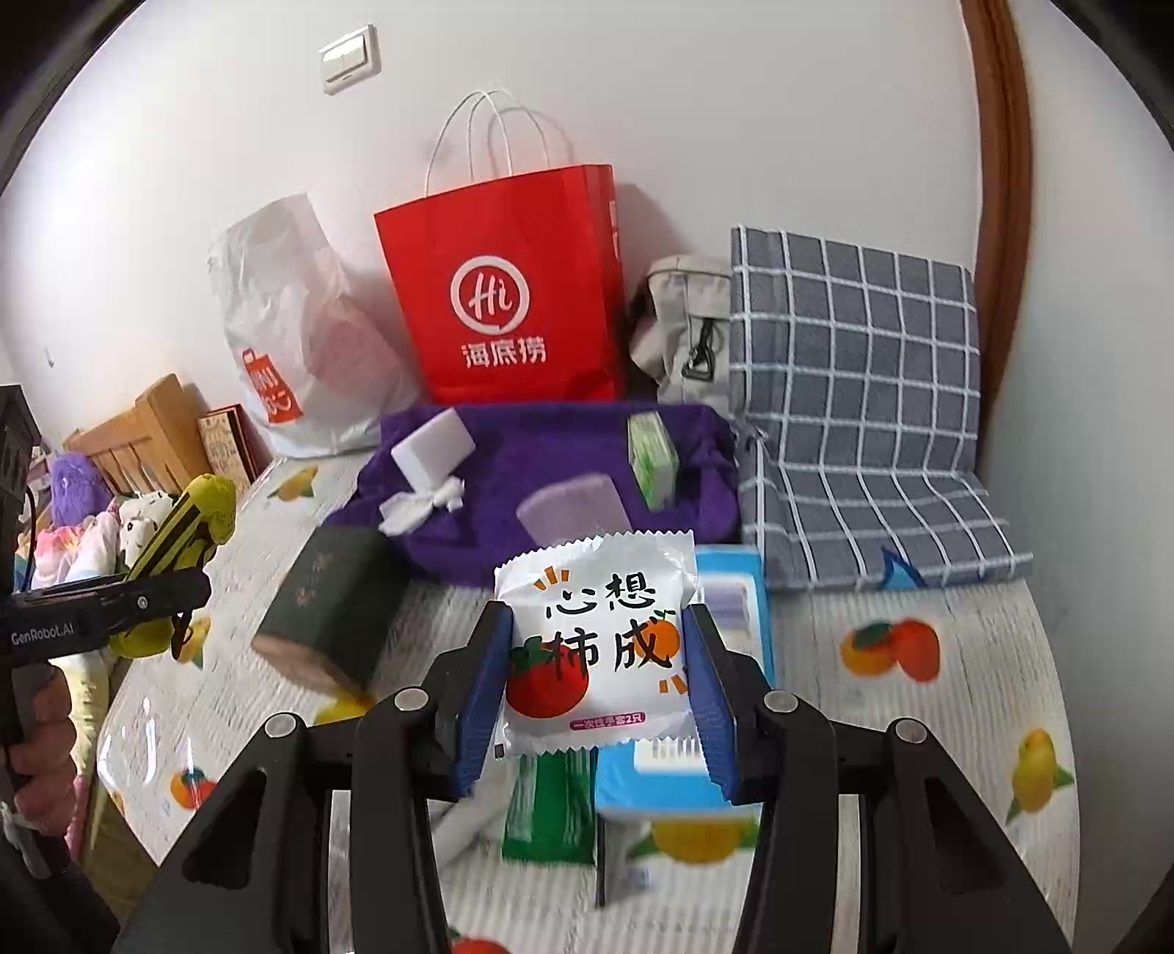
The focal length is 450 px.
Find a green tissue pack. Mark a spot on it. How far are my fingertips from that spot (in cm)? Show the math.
Where the fingertips would meet: pixel (600, 623), depth ~ 12.9 cm
Green tissue pack: pixel (654, 459), depth ~ 34.8 cm
Forward = object depth - fingertip depth = 34.8 - 12.9 = 21.9 cm
Right of the fingertips ~ 4.3 cm
Down from the fingertips ~ -6.7 cm
Distance = sqrt(forward**2 + right**2 + down**2) = sqrt(21.9**2 + 4.3**2 + (-6.7)**2) = 23.3 cm
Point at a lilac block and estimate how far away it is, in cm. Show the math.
Pixel: (573, 507)
Edge pixels: (519, 520), (620, 500)
Size in the image = sqrt((620 - 519)**2 + (520 - 500)**2) = 103 px
Real size ~ 8.7 cm
Distance from the camera = focal length * real size / size in the image = 450 * 8.7 / 103 = 38.0 cm
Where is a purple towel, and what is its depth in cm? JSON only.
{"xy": [558, 463], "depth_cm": 43.9}
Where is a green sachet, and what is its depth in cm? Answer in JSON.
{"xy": [551, 808], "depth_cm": 19.3}
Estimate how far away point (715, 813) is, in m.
0.165
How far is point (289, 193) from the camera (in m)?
0.427
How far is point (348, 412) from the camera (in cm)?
46.2
